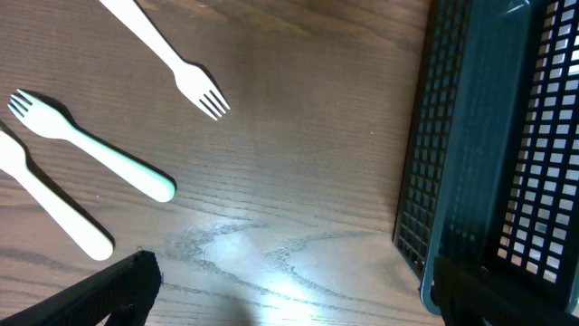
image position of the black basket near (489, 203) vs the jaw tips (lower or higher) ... higher
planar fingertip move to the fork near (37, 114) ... left: 21.7 cm, up: 0.0 cm
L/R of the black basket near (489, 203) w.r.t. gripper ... right
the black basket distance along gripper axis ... 18.2 cm
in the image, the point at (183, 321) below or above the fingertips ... below
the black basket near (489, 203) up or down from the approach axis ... down
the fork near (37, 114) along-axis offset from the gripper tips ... 17.0 cm
